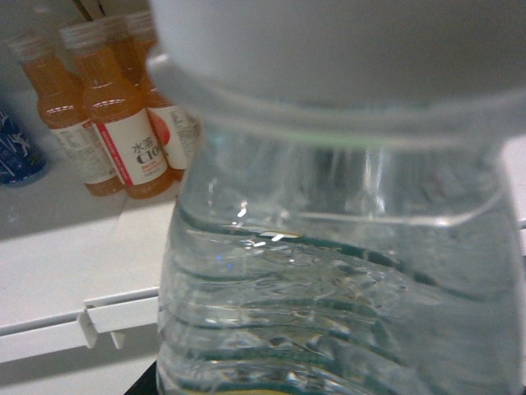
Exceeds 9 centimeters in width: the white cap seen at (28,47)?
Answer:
no
